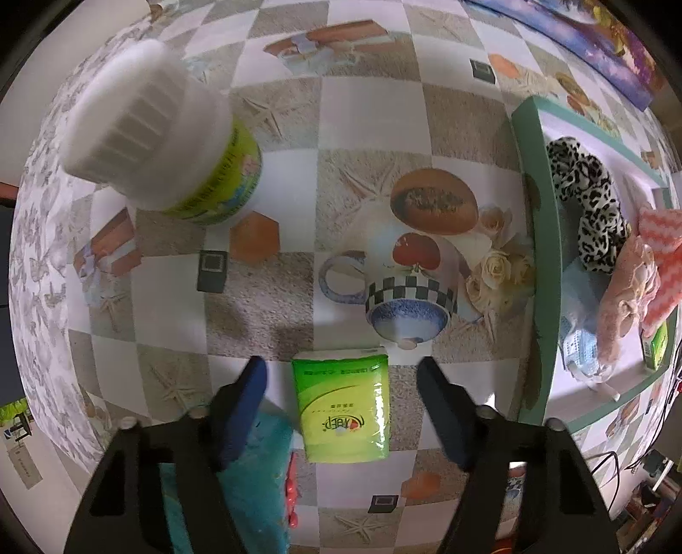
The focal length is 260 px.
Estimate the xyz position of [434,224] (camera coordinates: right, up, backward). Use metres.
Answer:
(0.053, 0.038, -0.135)

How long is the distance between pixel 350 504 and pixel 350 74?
1.002ft

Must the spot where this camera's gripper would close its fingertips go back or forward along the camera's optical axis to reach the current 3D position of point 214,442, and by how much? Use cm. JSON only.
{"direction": "back", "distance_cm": 6.8}

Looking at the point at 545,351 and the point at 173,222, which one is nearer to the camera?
the point at 545,351

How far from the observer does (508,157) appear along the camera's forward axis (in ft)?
0.425

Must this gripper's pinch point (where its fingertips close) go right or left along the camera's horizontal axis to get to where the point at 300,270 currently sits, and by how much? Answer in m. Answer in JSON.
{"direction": "left", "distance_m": 0.021}

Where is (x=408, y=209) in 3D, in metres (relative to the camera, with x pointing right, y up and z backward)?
(0.038, 0.046, -0.135)

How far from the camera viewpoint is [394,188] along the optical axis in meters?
0.135

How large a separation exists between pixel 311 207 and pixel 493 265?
110 mm

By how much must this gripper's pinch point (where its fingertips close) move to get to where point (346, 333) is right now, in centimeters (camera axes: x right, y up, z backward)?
(0.4, 1.3, -1.0)

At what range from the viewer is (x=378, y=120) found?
0.132 metres

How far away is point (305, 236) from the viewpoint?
0.452 feet

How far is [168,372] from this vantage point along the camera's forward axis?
0.479 feet

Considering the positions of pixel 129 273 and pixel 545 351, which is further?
pixel 129 273

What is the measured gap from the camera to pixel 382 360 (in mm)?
119

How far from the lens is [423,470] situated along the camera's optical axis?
5.73 inches

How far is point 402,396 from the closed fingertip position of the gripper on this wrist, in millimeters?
46

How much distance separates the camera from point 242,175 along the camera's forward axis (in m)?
0.103

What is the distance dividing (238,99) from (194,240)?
0.334 ft

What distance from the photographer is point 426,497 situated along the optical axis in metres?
0.147

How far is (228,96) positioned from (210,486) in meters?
0.209

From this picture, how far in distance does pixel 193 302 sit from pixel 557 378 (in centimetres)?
25.7

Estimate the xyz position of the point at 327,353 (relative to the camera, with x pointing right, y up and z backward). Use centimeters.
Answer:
(-0.6, -3.1, -13.1)

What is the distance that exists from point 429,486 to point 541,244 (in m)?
0.184
